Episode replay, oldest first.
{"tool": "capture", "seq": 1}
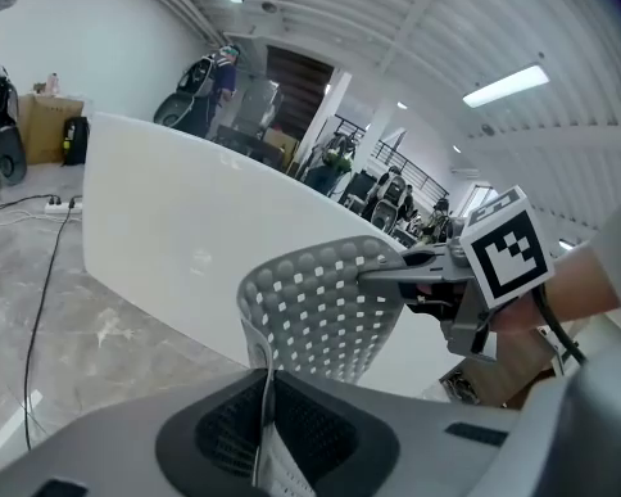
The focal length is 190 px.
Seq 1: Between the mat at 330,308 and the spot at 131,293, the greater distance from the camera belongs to the spot at 131,293.
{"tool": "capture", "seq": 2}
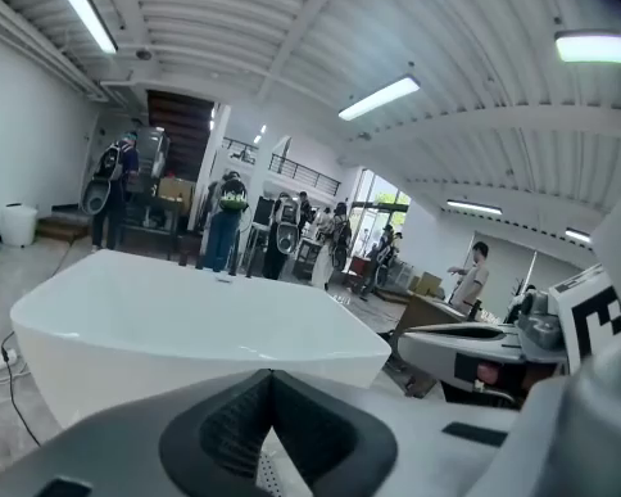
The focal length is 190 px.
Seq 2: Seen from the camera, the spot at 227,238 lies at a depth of 93.7 inches.
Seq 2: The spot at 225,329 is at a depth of 21.7 inches.
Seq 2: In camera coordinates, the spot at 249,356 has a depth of 18.3 inches.
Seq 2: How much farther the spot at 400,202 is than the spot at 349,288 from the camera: 52.3 inches.
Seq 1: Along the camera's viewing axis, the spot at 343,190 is 125.1 inches out.
